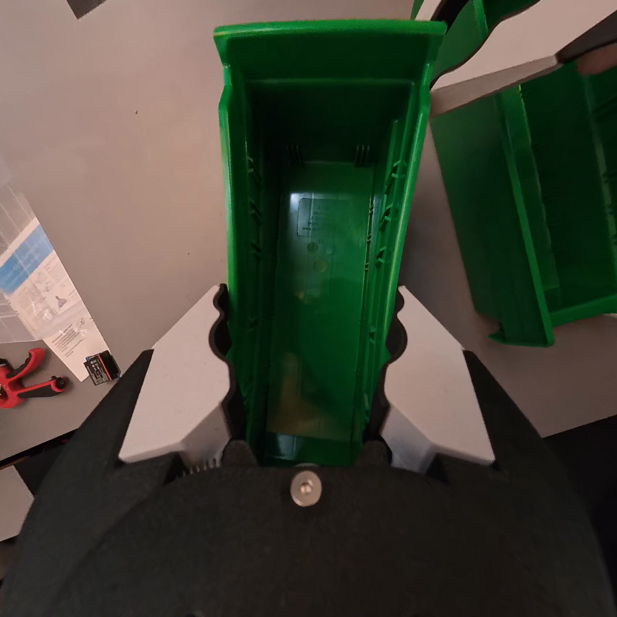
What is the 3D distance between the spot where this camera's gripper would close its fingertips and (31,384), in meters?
0.716

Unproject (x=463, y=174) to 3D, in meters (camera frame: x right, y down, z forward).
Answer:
(0.125, -0.107, 0.208)

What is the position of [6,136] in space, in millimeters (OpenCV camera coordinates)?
(-317, -181, 272)

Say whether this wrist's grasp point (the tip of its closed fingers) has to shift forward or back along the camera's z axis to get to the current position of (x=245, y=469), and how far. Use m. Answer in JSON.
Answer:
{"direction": "back", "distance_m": 0.100}

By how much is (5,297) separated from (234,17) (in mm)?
581

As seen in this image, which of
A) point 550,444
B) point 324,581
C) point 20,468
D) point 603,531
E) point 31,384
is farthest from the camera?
point 20,468

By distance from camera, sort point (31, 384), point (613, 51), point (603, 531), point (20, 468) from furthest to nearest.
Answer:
point (20, 468) → point (31, 384) → point (603, 531) → point (613, 51)

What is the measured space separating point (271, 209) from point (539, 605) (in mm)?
202

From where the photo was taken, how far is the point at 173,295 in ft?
0.930

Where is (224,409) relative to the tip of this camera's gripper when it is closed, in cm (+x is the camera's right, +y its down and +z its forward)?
(-2.2, 4.2, -8.3)

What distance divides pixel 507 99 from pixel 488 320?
0.659 feet

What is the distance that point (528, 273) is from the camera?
16.1 cm

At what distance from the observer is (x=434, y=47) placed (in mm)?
116

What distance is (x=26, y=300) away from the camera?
50.3 cm

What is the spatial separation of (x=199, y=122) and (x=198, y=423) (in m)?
0.297

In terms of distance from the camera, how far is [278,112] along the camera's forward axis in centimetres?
16.3

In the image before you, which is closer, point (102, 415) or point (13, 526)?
point (102, 415)

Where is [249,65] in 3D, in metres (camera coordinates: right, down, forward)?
(-0.030, -0.126, 0.134)

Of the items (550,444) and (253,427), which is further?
(550,444)

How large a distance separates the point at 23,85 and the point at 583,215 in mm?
538

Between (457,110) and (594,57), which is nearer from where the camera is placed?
(594,57)

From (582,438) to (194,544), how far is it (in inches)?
15.39

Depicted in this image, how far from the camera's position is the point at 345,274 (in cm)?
20.4

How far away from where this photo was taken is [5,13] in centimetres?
25.4

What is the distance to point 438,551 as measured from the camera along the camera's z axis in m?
0.042

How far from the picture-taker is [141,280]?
284 mm

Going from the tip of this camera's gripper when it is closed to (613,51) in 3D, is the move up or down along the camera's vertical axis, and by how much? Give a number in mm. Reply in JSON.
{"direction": "up", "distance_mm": 96}
